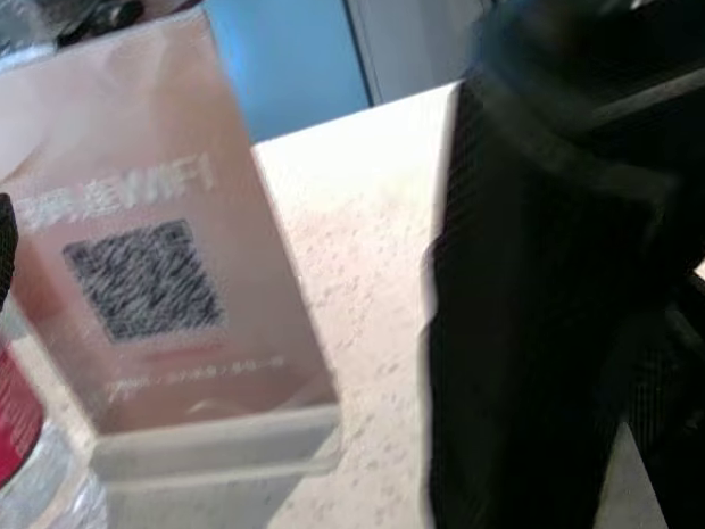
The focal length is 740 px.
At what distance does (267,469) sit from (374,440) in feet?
0.131

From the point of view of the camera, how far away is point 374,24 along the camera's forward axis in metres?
1.630

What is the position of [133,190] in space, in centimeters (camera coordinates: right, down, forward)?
(-6.8, -2.3, 22.0)

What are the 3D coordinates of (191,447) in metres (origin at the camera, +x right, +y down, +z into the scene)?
(-0.062, 0.070, 0.278)

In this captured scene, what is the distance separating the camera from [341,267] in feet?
1.163

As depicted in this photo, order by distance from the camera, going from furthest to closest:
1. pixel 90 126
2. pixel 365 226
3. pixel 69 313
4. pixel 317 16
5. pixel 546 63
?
pixel 317 16 > pixel 365 226 > pixel 69 313 > pixel 90 126 > pixel 546 63

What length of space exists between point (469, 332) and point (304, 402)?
0.683 ft

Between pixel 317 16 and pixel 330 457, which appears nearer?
pixel 330 457

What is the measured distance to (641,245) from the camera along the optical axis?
0.211 ft

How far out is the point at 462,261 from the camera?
7.2 centimetres

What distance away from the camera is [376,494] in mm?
251

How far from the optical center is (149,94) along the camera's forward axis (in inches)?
7.93

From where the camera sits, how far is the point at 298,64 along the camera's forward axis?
1636 millimetres

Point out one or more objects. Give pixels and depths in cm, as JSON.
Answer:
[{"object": "QR sign", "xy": [137, 259], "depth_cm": 23.5}]

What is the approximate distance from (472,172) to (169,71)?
0.495 feet

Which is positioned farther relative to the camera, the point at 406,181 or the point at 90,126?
the point at 406,181

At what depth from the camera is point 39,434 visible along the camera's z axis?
21.9 centimetres

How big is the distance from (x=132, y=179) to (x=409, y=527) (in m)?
0.139
